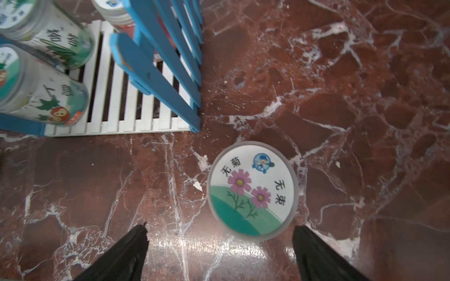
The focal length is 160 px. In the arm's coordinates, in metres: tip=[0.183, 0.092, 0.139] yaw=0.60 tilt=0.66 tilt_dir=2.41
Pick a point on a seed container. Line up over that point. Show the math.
Seed container: pixel (252, 189)
Going straight down, the gripper lands at: (231, 210)
Gap right in the image ≈ 0.020 m
Gap up in the image ≈ 0.018 m
Image right, in the arm's axes = (cos(yaw), sin(yaw)) = (cos(0.60), sin(0.60)) = (0.825, 0.565)
Image up, in the arm's axes = (-sin(yaw), cos(yaw)) = (-0.565, 0.825)
Move = gap right · image right + gap up · image up = 0.020 · (0.825, 0.565) + 0.018 · (-0.565, 0.825) = (0.006, 0.026) m
Target = tip + move = (0.183, 0.092) + (0.006, 0.026) = (0.189, 0.118) m
Distance to move = √(0.006² + 0.026²) = 0.027 m
Lined up before moving (within 0.02 m)? 0.027 ≥ 0.02, so no
